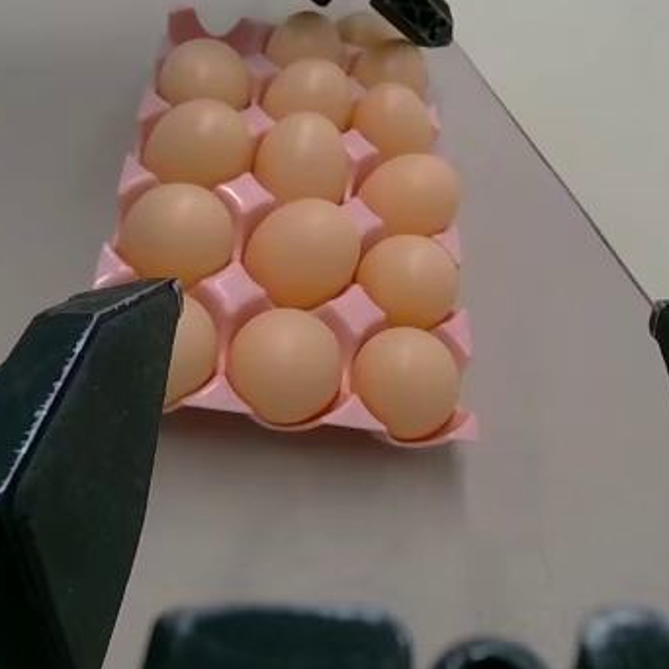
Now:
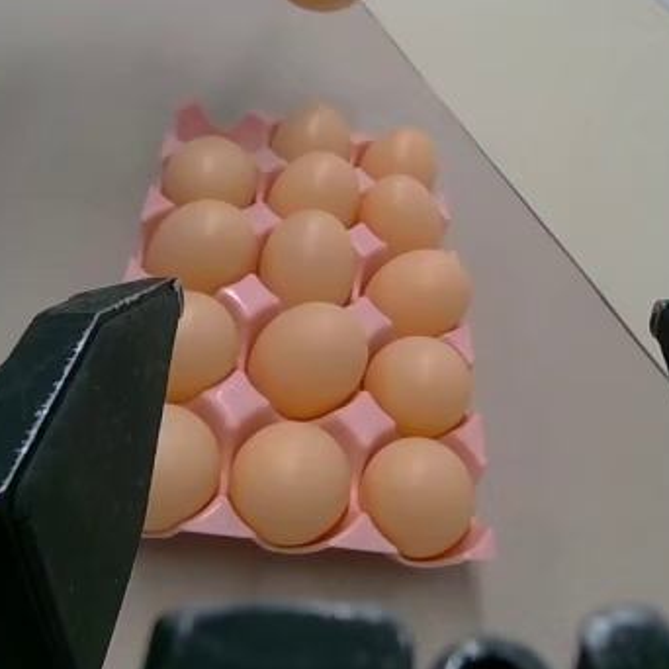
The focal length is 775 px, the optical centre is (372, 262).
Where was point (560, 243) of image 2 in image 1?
[547, 157]
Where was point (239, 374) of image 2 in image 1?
[236, 265]
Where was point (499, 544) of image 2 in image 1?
[482, 427]
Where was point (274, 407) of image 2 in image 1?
[270, 296]
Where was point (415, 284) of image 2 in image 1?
[406, 187]
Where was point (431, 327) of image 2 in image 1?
[421, 228]
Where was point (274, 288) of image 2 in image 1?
[269, 186]
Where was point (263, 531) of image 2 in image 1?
[259, 408]
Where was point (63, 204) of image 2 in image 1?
[59, 105]
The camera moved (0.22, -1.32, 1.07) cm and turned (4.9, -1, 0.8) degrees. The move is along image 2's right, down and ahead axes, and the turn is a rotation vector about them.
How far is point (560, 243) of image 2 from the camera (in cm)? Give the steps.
Same point in image 1: (547, 157)
Lens distortion: small
Without the rotation = (547, 157) rotated by (-4.9, 1, -0.8) degrees = (559, 221)
Disparity in y = 221 − 243 = -22 px
Pixels from centre = 221 − 262 = -41 px
Depth = (focal length × move down − pixels from centre × move ahead) ÷ disparity = (775 × (-1.32) − (-41) × 1.07) ÷ (-22) = (-1023 − (-43.87)) ÷ (-22) = -979.13 ÷ (-22) = 44.5 cm
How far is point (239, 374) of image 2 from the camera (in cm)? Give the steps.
Same point in image 1: (236, 265)
Lens distortion: small
Without the rotation = (236, 265) rotated by (-4.9, 1, -0.8) degrees = (250, 333)
Disparity in y = 333 − 374 = -41 px
Pixels from centre = 333 − 262 = 71 px
Depth = (focal length × move down − pixels from centre × move ahead) ÷ disparity = (775 × (-1.32) − 71 × 1.07) ÷ (-41) = (-1023 − 75.97) ÷ (-41) = -1098.97 ÷ (-41) = 26.8 cm
